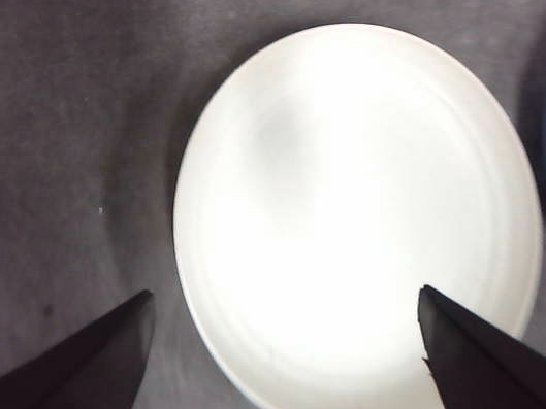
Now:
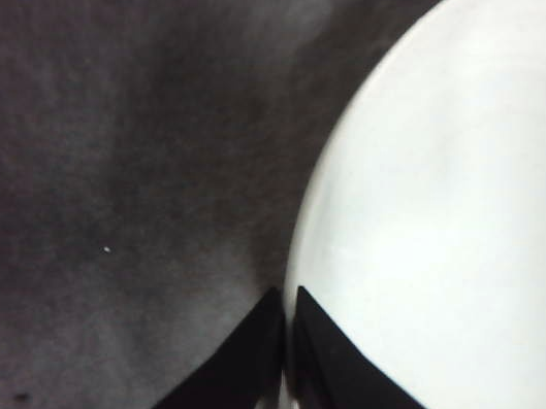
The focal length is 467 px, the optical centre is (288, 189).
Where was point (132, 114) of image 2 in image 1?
[113, 128]
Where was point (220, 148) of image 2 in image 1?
[168, 146]
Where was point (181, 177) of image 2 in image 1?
[145, 164]
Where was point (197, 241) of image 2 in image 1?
[157, 204]
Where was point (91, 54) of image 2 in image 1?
[87, 94]
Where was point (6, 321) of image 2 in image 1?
[38, 257]
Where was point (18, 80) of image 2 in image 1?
[44, 111]
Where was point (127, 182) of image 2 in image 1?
[111, 169]
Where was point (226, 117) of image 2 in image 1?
[171, 127]
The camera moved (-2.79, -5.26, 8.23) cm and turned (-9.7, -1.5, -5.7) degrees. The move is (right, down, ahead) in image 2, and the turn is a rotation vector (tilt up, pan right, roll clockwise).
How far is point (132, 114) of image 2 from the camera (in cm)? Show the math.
In image 1: (113, 128)
Lens distortion: small
With the camera's turn undone = (113, 128) rotated by (9.7, 1.5, 5.7) degrees = (131, 29)
Parallax in y = 29 - 114 = -85 px
Pixels from centre = 29 - 189 = -160 px
Depth = (focal length * move down - pixels from centre * move ahead) / parallax = (467 * (-5.26) - (-160) * 8.23) / (-85) = (-2456.42 - (-1316.8)) / (-85) = -1139.62 / (-85) = 13.4 cm
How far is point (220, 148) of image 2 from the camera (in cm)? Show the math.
In image 1: (168, 146)
Lens distortion: small
With the camera's turn undone = (168, 146) rotated by (9.7, 1.5, 5.7) degrees = (186, 53)
Parallax in y = 53 - 148 = -95 px
Pixels from centre = 53 - 189 = -136 px
Depth = (focal length * move down - pixels from centre * move ahead) / parallax = (467 * (-5.26) - (-136) * 8.23) / (-95) = (-2456.42 - (-1119.28)) / (-95) = -1337.14 / (-95) = 14.1 cm
